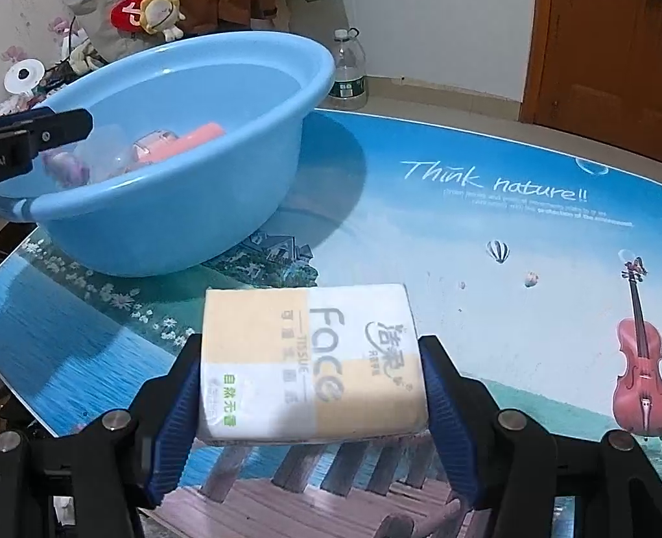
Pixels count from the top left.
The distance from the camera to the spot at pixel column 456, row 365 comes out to 18.6 cm.
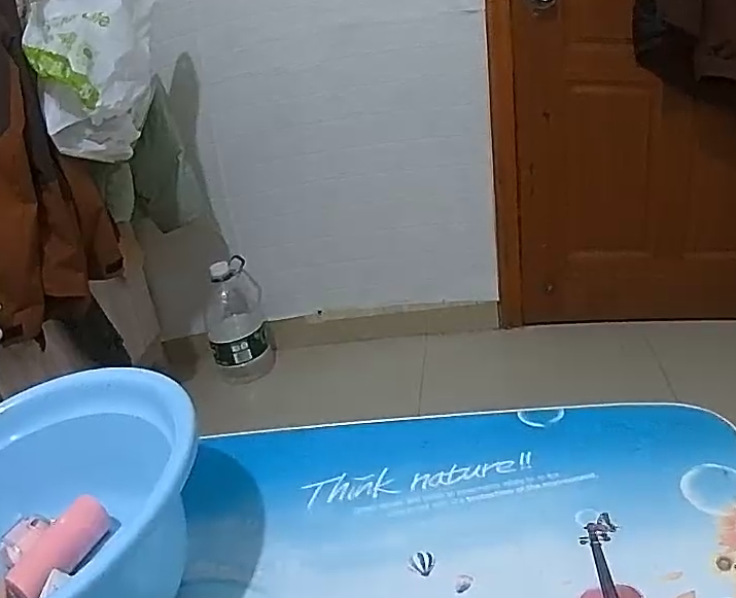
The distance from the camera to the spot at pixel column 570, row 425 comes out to 42.8 cm.
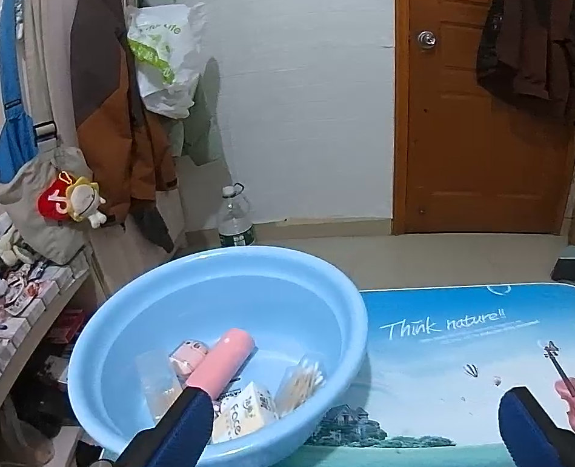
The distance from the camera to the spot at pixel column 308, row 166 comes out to 161.4 cm.
